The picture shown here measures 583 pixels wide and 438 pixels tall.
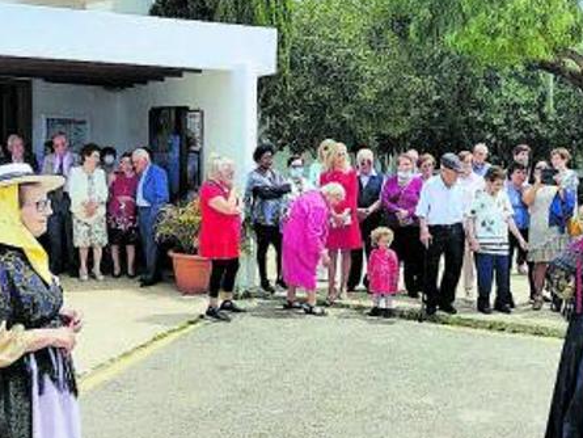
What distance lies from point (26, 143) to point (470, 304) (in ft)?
24.3

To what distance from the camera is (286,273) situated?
1049 cm

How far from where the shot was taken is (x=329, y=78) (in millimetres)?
19795

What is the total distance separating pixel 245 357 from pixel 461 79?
18.2m

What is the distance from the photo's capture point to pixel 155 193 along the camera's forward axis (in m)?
12.3

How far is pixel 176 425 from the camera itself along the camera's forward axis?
6.48 metres

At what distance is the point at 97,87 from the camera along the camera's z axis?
15.7m

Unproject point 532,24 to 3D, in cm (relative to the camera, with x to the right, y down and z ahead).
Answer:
(498, -402, 2000)

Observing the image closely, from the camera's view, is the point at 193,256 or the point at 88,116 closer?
the point at 193,256

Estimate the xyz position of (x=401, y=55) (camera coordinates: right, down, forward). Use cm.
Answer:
(254, -377, 2229)

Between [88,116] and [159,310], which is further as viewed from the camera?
[88,116]

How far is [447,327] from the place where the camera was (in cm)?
1003

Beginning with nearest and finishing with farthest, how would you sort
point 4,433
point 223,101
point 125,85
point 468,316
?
point 4,433 < point 468,316 < point 223,101 < point 125,85

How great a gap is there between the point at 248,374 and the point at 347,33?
13.5m

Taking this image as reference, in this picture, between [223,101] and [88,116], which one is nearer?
[223,101]

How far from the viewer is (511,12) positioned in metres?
20.1

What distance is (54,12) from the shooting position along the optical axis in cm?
1069

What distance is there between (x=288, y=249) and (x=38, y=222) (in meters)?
6.62

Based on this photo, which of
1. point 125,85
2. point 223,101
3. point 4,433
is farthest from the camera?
point 125,85

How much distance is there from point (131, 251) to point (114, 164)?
1.45m

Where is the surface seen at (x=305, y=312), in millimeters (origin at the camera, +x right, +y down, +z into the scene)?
(155, 1020, 10505)

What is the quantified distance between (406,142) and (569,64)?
15.2 ft

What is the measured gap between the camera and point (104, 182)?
40.4ft
